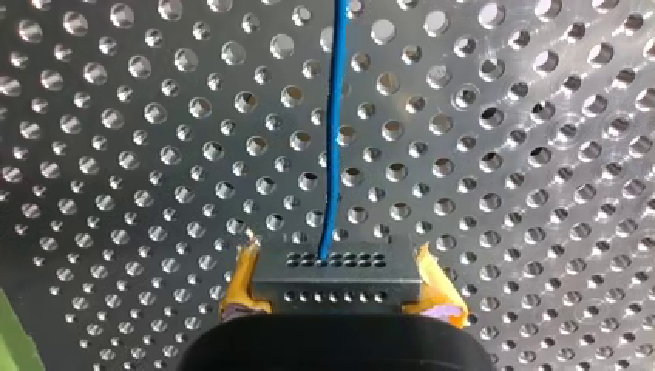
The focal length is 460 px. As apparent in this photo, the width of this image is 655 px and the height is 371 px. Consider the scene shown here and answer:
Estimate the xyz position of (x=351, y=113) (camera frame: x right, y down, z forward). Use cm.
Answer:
(0.9, -3.6, 19.6)

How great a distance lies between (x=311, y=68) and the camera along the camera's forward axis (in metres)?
0.189

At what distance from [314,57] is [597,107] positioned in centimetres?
11.6

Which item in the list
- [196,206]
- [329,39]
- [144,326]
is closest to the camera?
[329,39]

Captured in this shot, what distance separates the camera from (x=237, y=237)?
0.757 ft

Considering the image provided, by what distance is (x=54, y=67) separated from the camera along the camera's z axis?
0.195m

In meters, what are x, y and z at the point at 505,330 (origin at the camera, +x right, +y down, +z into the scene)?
(0.094, 0.070, 0.248)

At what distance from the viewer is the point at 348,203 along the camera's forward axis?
21.7 centimetres

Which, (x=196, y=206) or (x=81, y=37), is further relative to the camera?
(x=196, y=206)

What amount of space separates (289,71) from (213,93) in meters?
0.034

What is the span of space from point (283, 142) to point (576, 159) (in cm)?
12.6

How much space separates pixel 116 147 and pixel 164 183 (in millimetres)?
26

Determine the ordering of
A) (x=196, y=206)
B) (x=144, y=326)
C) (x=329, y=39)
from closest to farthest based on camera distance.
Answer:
1. (x=329, y=39)
2. (x=196, y=206)
3. (x=144, y=326)

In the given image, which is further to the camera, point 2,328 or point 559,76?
point 2,328

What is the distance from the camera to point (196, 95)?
0.643 feet

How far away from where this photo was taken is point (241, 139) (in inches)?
8.06

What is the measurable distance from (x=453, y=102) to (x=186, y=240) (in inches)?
5.63

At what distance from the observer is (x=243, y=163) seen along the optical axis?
0.691ft

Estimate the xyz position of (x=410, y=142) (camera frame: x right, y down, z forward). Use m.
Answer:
(0.035, -0.024, 0.200)

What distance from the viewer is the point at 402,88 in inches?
7.45

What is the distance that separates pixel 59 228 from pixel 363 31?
0.179 metres

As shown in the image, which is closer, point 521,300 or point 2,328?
point 521,300

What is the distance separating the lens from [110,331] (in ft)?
0.881
